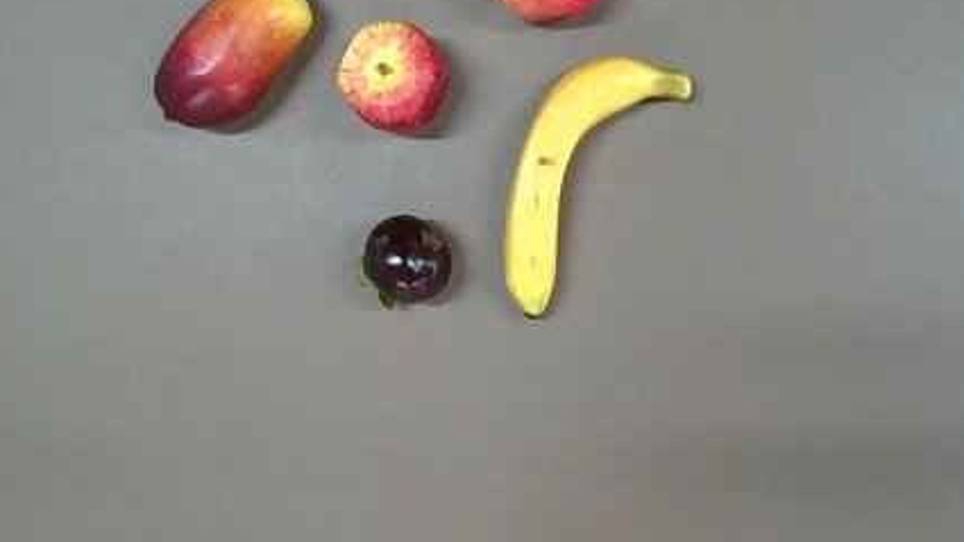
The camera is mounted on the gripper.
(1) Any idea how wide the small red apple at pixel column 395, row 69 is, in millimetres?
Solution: 66 millimetres.
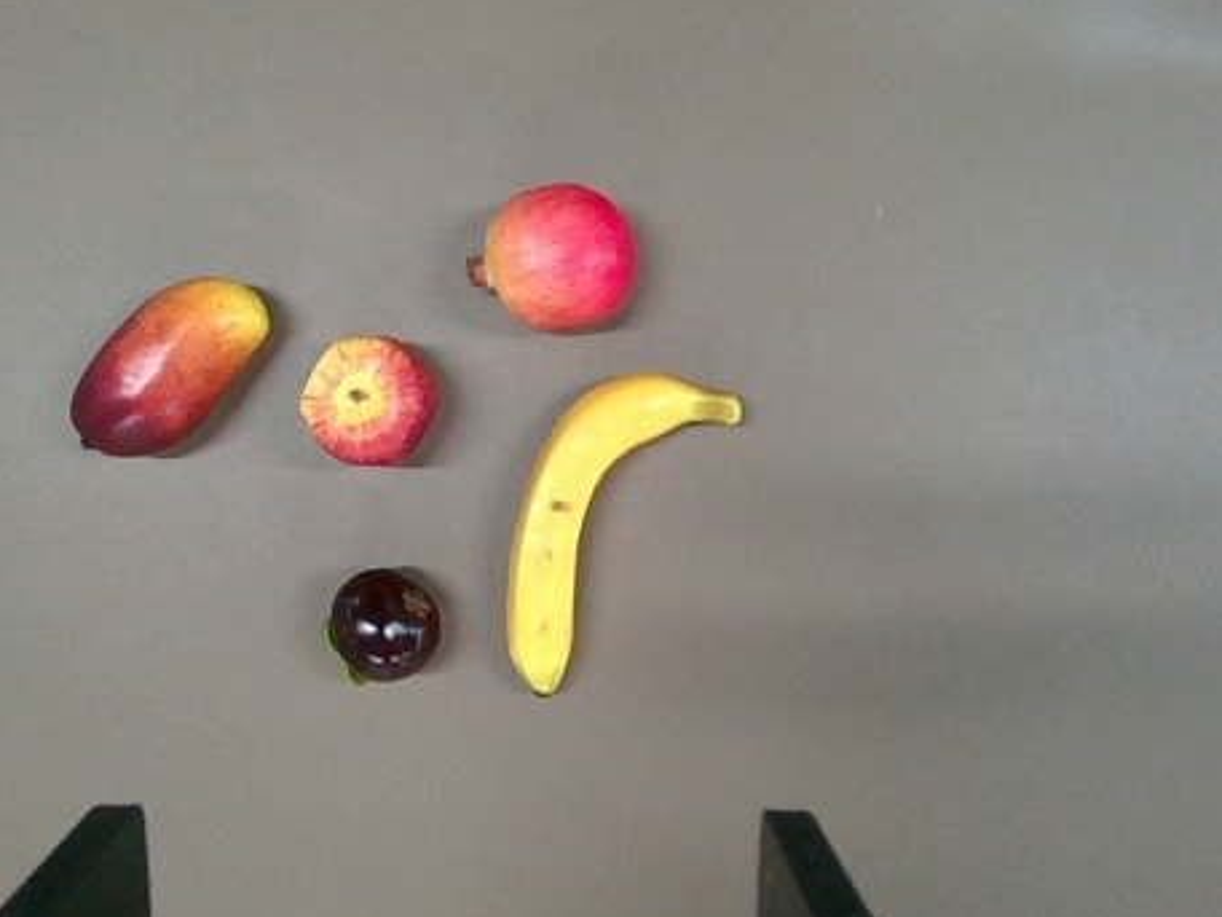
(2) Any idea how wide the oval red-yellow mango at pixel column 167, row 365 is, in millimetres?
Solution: 63 millimetres.
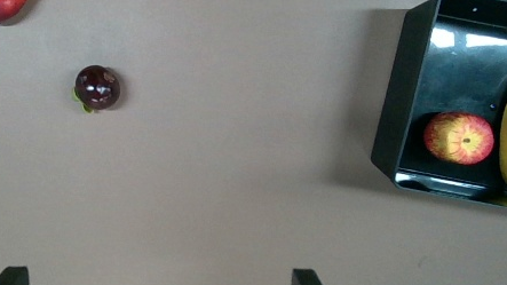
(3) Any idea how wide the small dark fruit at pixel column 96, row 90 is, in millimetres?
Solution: 59 millimetres.
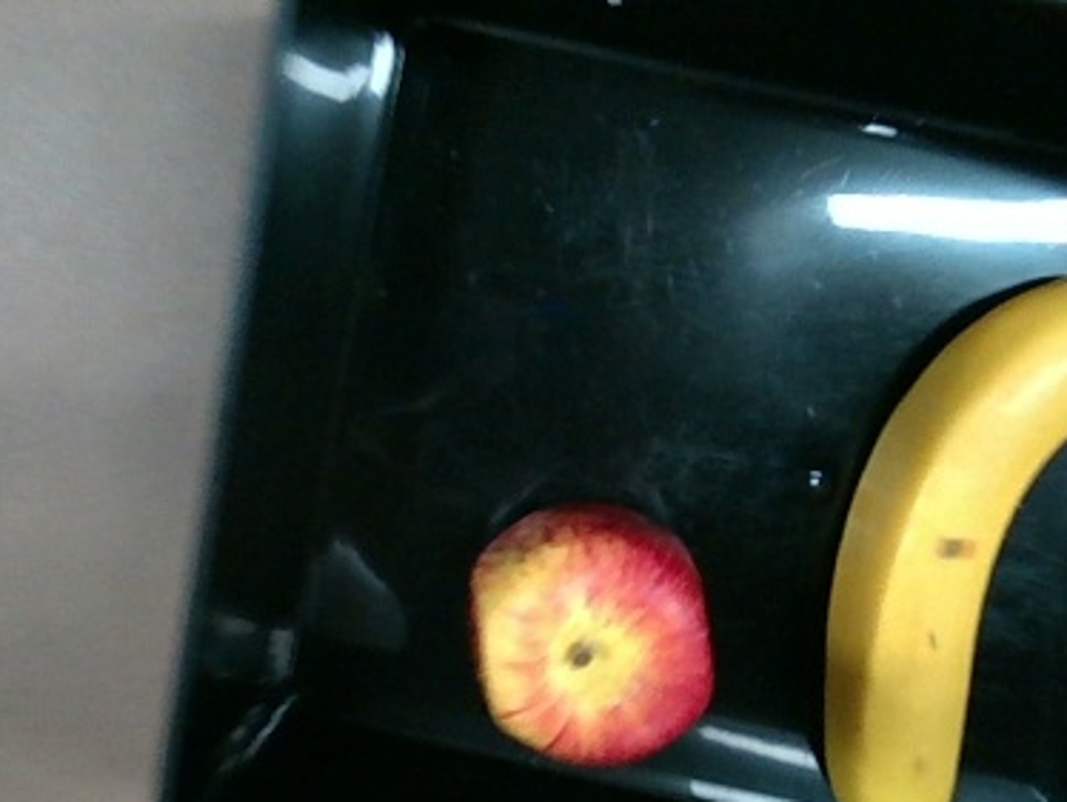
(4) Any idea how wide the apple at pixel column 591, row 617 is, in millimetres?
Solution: 61 millimetres.
